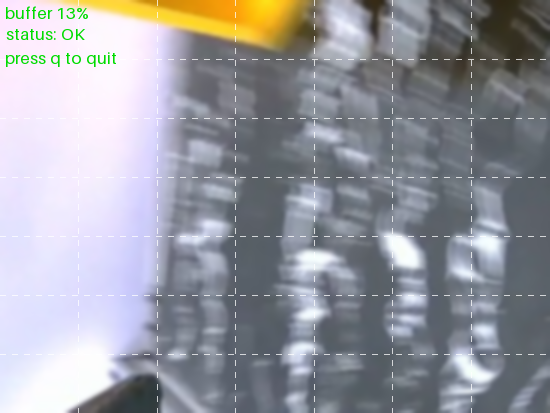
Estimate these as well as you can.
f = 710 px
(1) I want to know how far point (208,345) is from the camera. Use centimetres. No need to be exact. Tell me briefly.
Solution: The estimated depth of point (208,345) from the camera is 57 cm.
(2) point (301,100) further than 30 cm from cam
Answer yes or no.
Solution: Yes
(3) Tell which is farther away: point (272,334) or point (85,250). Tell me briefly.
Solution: Of the two, point (272,334) and point (85,250), the farther is point (85,250).
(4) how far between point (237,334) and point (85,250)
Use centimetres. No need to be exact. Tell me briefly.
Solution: Measured in 3D, the distance from point (237,334) to point (85,250) is 24 cm.
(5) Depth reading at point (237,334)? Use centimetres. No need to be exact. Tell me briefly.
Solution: Point (237,334) has a depth from the camera of 53 cm.
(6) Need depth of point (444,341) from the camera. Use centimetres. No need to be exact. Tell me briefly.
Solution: The range from the camera to point (444,341) is 35 cm.
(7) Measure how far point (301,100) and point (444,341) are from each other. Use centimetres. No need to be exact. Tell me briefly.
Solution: The distance from point (301,100) to point (444,341) is 19 cm.
